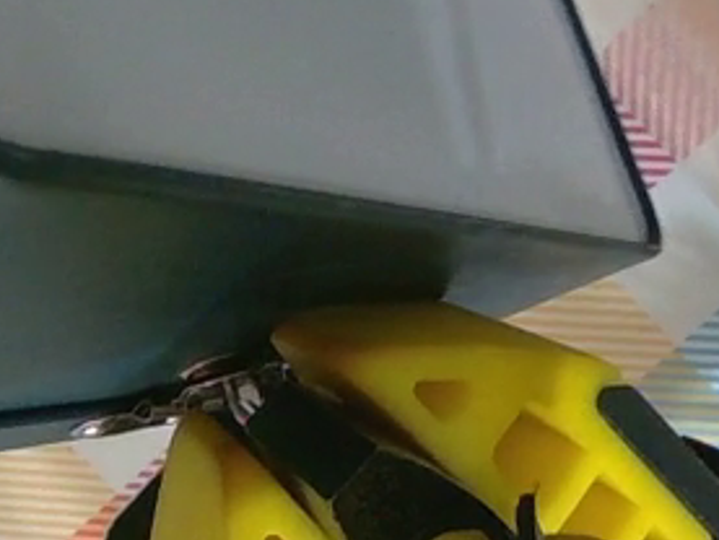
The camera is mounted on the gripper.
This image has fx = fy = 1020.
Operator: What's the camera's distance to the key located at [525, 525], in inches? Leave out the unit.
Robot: 3.5
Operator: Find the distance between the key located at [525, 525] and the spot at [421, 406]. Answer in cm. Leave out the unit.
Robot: 2.5
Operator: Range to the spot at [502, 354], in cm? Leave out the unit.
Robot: 12.1
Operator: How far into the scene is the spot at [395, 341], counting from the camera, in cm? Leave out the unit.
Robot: 11.9
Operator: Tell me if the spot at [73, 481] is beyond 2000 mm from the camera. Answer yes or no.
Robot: no
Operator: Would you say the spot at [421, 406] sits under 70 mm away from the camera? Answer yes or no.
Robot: no
